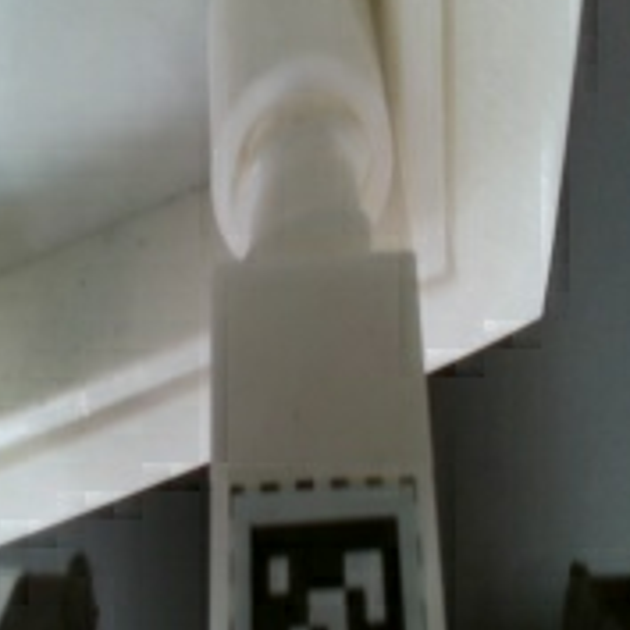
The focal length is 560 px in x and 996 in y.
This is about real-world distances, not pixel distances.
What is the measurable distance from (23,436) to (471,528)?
20.0cm

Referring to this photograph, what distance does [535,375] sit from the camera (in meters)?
0.207

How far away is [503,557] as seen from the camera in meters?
0.287

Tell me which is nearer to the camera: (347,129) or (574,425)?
(347,129)

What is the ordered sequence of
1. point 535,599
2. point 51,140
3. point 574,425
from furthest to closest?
point 535,599
point 574,425
point 51,140

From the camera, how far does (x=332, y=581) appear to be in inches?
2.99

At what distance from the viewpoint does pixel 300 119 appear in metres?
0.095

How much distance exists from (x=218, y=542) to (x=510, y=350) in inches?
5.75

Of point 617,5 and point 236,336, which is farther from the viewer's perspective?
point 617,5

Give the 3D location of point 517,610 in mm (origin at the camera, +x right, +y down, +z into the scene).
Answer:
(116, 96, 330)

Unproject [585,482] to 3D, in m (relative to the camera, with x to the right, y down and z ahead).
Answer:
(0.120, 0.042, 0.257)

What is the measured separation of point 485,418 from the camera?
0.217 metres

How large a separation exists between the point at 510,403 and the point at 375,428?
0.493ft

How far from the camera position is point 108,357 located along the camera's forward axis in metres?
0.127

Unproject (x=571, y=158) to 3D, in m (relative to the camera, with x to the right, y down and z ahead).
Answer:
(0.069, -0.024, 0.155)

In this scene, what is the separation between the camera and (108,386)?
127mm

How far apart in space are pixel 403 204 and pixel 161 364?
0.057m

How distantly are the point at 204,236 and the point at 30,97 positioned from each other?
41mm

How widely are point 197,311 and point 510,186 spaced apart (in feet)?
0.223

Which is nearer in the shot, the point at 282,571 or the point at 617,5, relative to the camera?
the point at 282,571

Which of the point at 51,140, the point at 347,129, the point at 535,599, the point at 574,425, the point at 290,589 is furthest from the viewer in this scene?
the point at 535,599

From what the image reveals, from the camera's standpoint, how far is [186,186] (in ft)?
0.446

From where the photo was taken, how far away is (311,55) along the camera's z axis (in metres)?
0.095
